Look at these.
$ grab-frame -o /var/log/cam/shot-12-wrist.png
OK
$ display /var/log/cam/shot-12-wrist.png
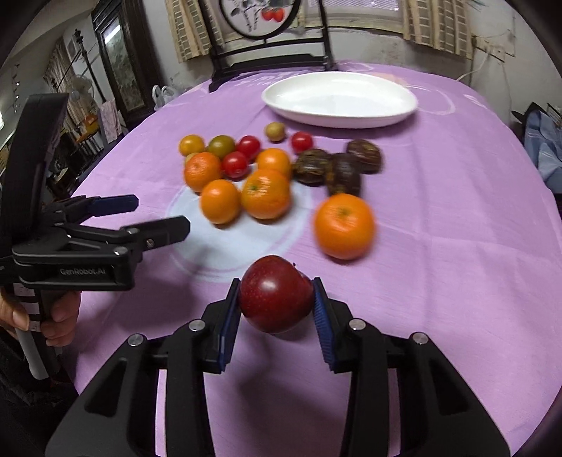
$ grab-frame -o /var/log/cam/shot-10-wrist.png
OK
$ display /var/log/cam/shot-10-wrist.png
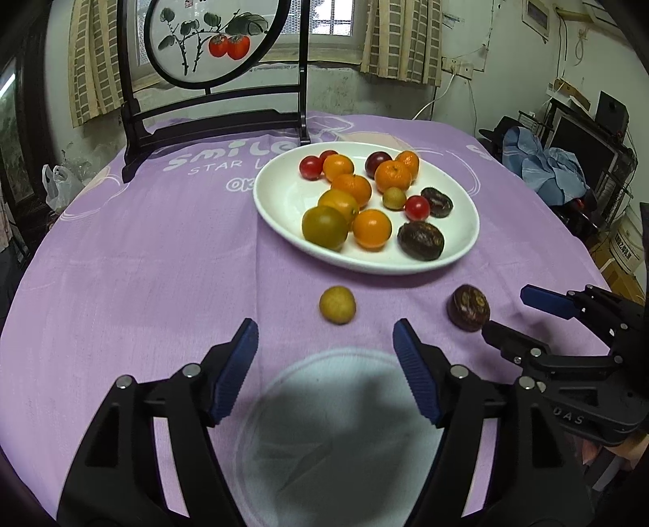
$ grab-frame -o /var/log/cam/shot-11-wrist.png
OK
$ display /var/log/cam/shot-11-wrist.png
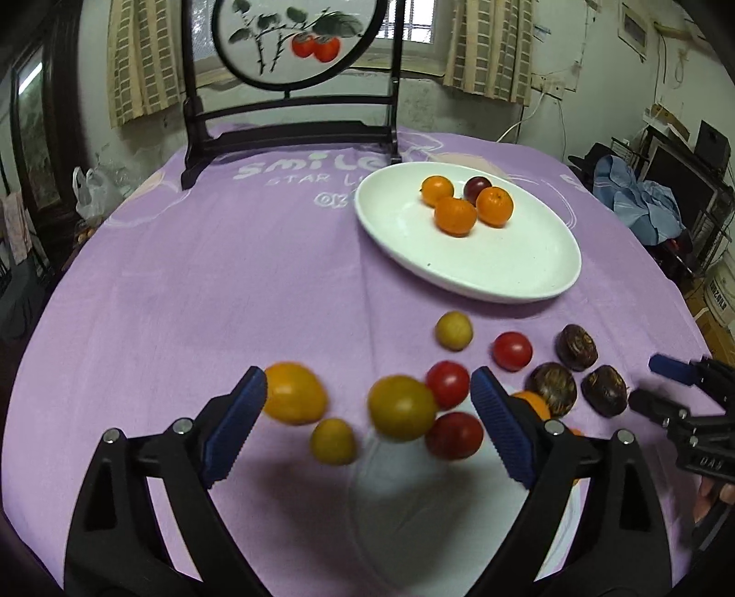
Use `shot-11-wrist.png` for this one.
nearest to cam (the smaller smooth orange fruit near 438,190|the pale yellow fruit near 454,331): The pale yellow fruit.
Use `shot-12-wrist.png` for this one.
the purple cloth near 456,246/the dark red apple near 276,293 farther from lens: The purple cloth.
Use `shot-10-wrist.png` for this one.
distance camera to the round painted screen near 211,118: 37.6 cm.
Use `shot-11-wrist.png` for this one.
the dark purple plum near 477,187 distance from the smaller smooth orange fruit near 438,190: 6.0 cm.
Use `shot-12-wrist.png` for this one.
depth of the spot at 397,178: 19.0 cm.
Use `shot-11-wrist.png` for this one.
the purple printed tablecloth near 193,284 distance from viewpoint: 22.2 cm.
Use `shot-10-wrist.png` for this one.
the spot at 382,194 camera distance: 30.0 cm.
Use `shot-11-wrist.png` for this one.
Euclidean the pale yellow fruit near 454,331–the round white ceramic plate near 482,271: 9.5 cm.
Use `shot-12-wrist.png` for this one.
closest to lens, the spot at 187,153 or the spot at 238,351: The spot at 238,351.
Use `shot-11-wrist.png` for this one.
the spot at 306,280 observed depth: 23.3 cm.
